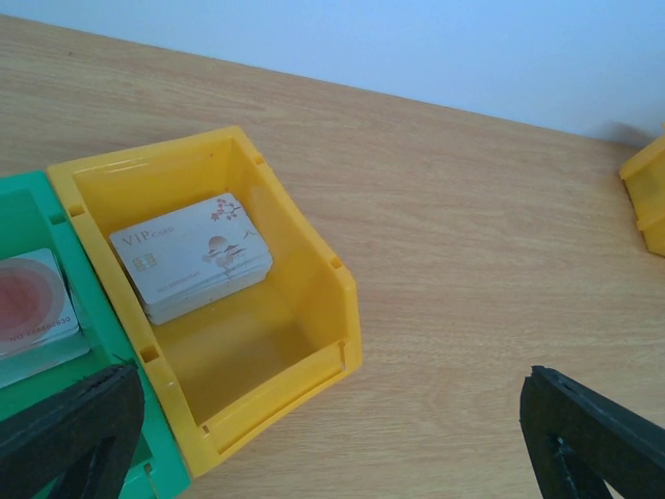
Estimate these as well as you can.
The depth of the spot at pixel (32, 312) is 0.215 metres.
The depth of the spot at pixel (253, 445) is 0.251 metres.
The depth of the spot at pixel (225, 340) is 0.279 metres.
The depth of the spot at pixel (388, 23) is 0.425 metres.
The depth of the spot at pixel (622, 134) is 0.601 metres.
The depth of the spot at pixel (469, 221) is 0.418 metres.
